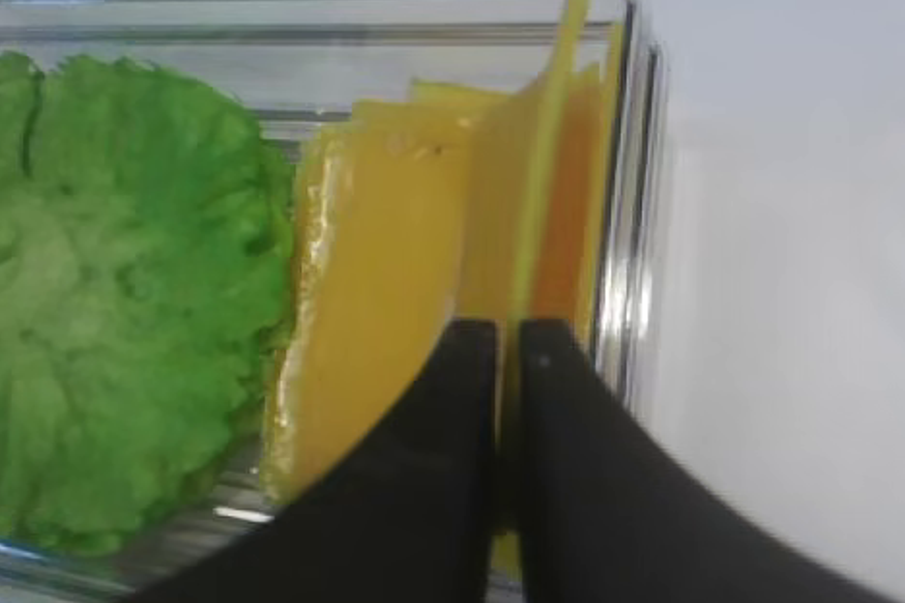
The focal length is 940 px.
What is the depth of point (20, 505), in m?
0.214
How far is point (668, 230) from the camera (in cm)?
22.9
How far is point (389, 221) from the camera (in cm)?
21.4
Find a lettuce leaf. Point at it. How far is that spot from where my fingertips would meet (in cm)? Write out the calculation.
Where the fingertips would meet: pixel (508, 390), depth ≈ 12.2 cm
Lettuce leaf: pixel (91, 236), depth ≈ 23.5 cm
Ahead = object depth - fingertip depth = 23.5 - 12.2 = 11.3 cm
Right of the fingertips ≈ -10.4 cm
Down from the fingertips ≈ -1.5 cm
Distance = sqrt(ahead^2 + right^2 + down^2) = sqrt(11.3^2 + (-10.4)^2 + (-1.5)^2) = 15.4 cm
